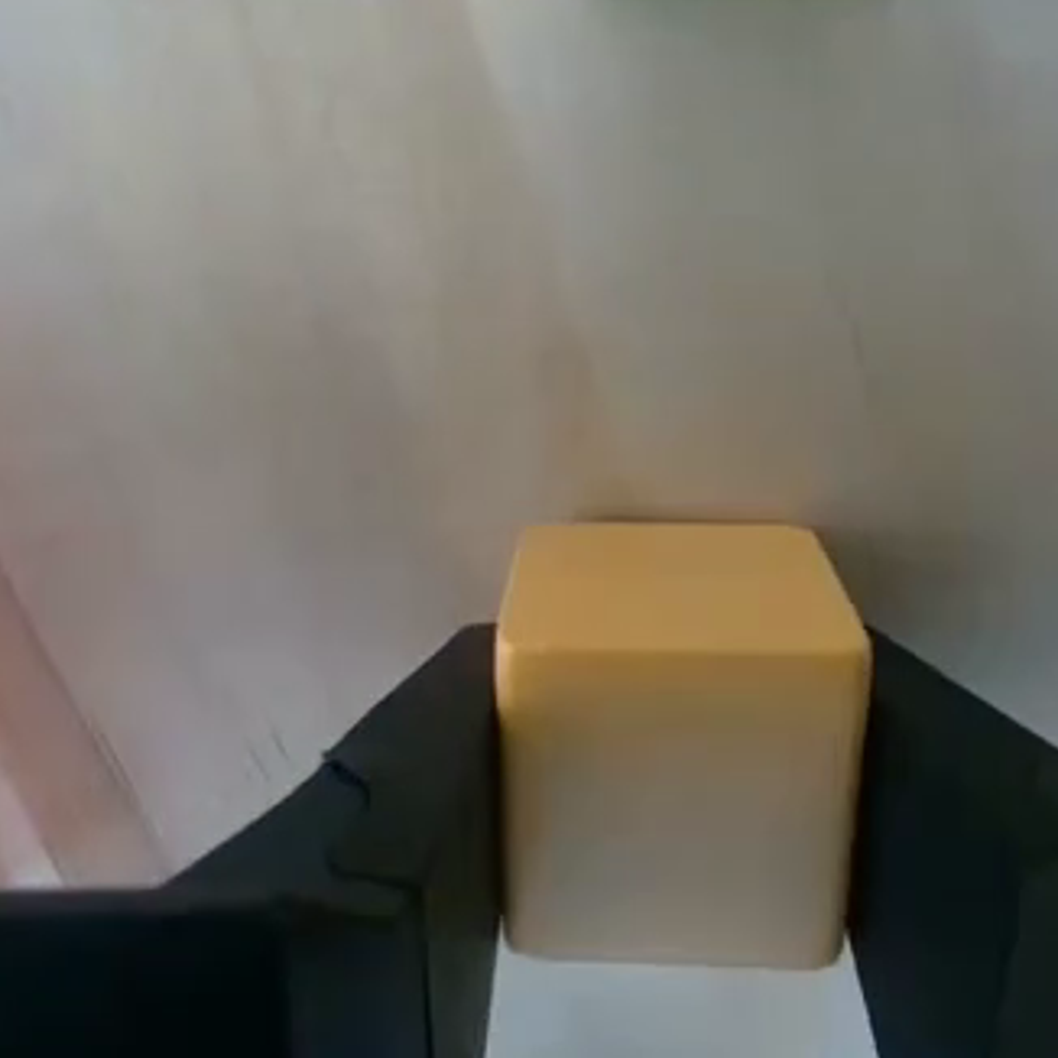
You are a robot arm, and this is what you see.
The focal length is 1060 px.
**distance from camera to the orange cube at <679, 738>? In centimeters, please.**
roughly 8.5 cm

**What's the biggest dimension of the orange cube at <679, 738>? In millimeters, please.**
roughly 42 mm

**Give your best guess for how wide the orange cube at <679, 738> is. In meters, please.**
roughly 0.029 m

